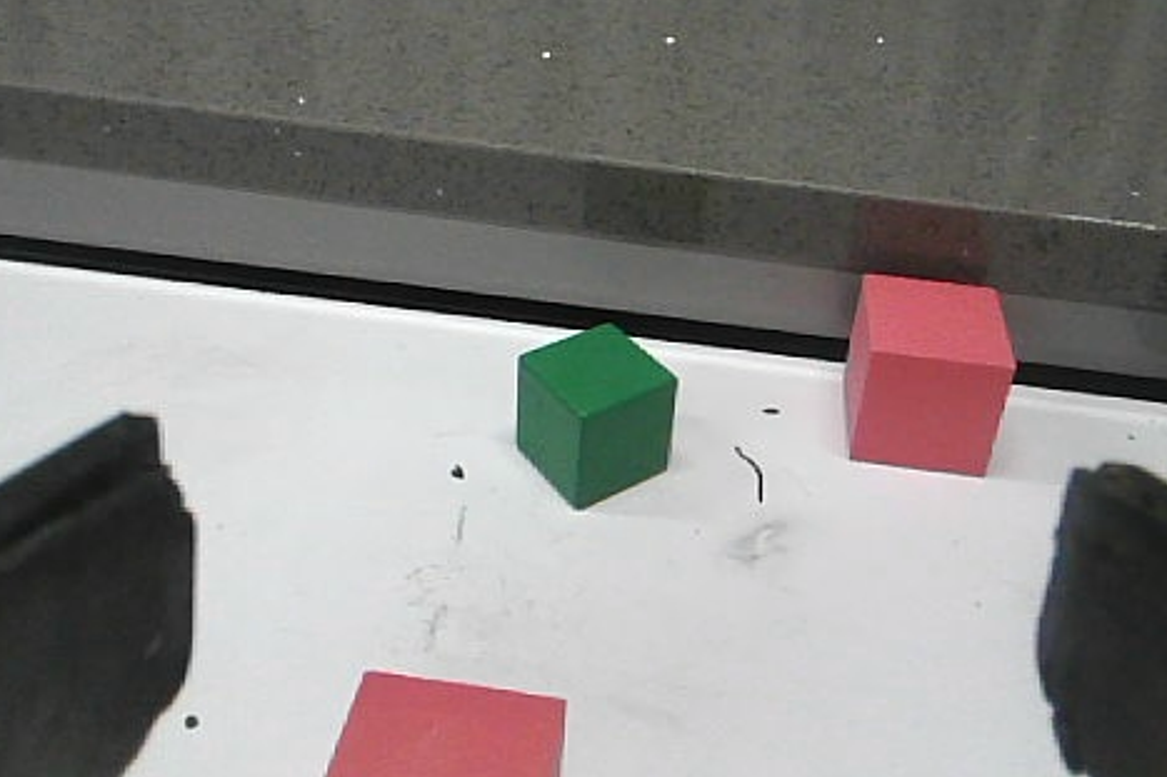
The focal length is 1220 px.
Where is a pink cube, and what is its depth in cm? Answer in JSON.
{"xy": [933, 351], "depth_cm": 51.0}
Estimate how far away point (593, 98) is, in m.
0.614
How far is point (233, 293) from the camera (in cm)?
60.9
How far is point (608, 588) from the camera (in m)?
0.466
